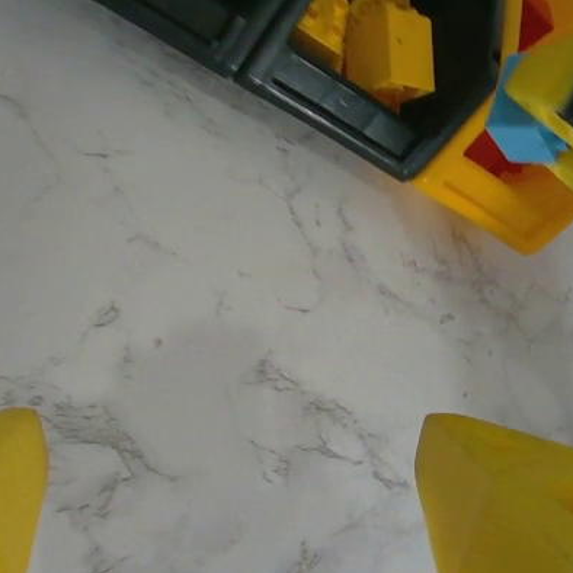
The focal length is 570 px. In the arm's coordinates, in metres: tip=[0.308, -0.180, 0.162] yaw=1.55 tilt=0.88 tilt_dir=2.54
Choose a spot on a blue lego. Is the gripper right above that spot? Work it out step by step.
Blue lego: pixel (524, 141)
Where the gripper would land: (15, 396)
Error right in the image ≈ 0.158 m
Error up in the image ≈ 0.101 m
Image right, in the arm's axes = (cos(yaw), sin(yaw)) = (cos(1.55), sin(1.55)) = (0.021, 1.000)
Image up, in the arm's axes = (-sin(yaw), cos(yaw)) = (-1.000, 0.021)
Move = error right × image right + error up × image up = 0.158 × (0.021, 1.000) + 0.101 × (-1.000, 0.021) = (-0.098, 0.160) m
New position = tip + move = (0.308, -0.180) + (-0.098, 0.160) = (0.210, -0.020) m
Distance to move = √((-0.098)² + 0.160²) = 0.188 m
Lined up (within 0.02 m)? 0.188 ≥ 0.02, so no
